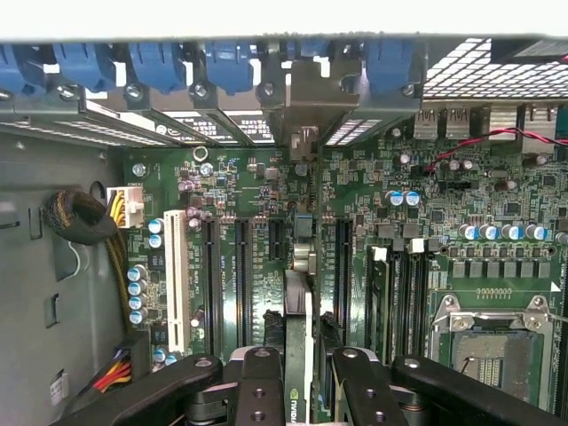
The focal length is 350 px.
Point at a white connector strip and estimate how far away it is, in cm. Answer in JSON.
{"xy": [174, 217], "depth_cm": 20.4}
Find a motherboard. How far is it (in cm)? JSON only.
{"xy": [437, 262], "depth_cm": 21.6}
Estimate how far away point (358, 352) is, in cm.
10.8
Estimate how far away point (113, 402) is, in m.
0.080
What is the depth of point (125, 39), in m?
0.062
